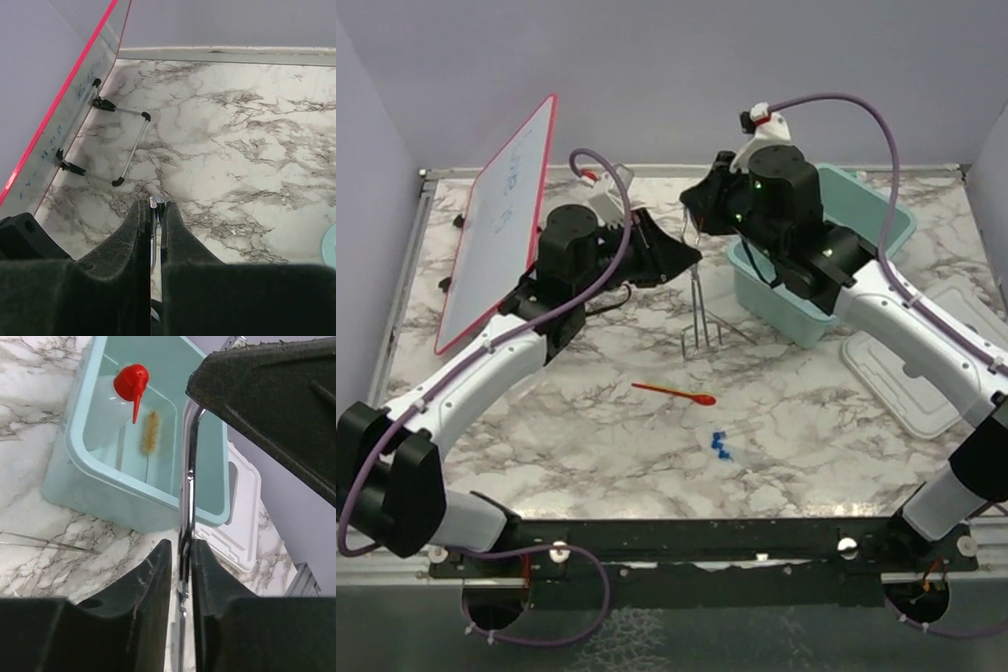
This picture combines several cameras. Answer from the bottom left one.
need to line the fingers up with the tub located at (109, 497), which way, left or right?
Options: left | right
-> left
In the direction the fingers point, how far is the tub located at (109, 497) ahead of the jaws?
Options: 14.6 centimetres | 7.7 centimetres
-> 14.6 centimetres
